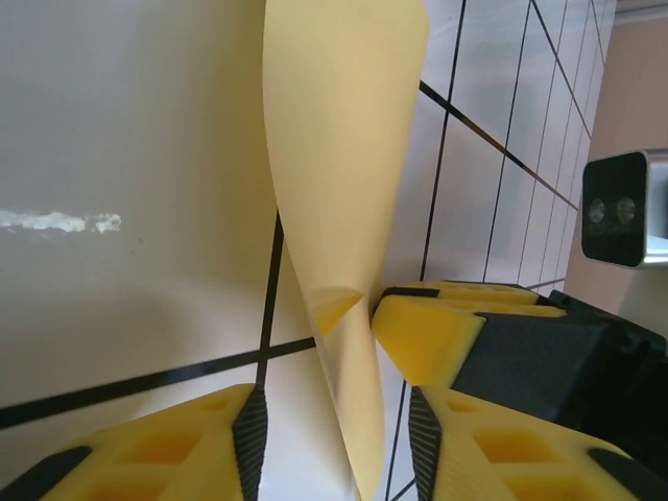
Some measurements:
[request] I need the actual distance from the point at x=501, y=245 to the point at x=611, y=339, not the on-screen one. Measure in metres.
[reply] About 0.182 m.
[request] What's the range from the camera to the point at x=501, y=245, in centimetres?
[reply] The camera is 30.0 cm from the point at x=501, y=245.
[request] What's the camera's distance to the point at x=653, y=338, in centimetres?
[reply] 12.7 cm or so.
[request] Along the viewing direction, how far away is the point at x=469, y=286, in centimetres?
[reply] 17.7 cm from the camera.
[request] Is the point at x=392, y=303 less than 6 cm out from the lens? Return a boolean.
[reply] false
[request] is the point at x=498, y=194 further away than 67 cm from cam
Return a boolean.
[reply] false
